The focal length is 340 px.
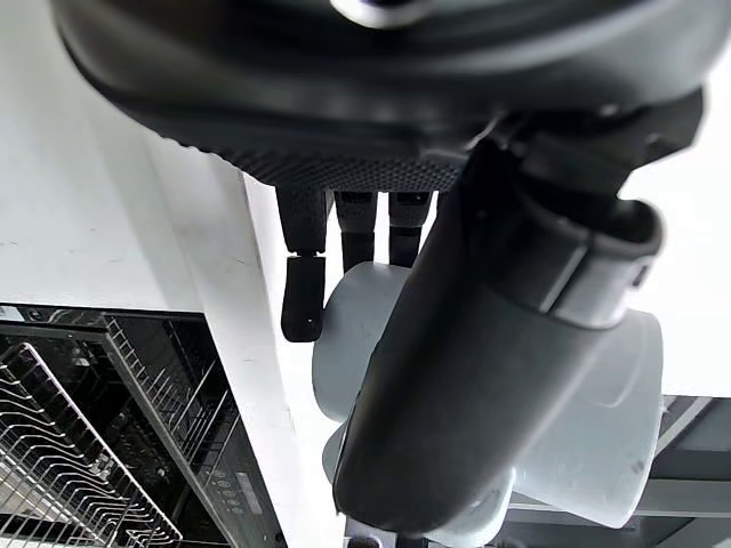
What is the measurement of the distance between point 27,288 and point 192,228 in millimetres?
182

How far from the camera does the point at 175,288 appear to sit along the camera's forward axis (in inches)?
8.90

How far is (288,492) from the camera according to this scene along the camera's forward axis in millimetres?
339

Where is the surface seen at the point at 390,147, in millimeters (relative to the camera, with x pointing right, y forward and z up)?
(1, 51, 22)

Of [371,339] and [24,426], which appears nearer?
[371,339]

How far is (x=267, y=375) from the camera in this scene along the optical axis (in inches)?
9.15

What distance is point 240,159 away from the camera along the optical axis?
7.7cm

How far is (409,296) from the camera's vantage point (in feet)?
0.20

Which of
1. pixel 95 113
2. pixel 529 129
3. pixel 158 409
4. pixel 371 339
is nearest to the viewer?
pixel 529 129

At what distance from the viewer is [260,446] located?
288 millimetres

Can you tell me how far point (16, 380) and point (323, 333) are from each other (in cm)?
37.9

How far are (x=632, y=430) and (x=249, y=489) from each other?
457mm

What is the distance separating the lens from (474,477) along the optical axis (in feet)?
0.20

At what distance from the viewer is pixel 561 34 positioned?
3.4 cm

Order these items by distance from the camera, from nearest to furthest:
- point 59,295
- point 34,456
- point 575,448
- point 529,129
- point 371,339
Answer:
point 529,129
point 575,448
point 371,339
point 59,295
point 34,456

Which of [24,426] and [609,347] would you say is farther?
[24,426]

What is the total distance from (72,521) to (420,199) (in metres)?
0.70

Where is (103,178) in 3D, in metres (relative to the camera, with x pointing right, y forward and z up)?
(-0.151, 0.183, 0.061)

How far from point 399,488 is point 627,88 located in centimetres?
7.1

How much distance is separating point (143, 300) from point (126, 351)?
2.90 inches

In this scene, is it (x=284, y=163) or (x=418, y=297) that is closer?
(x=418, y=297)

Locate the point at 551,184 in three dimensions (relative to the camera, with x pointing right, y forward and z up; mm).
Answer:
(23, 47, 15)

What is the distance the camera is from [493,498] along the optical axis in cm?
9.4
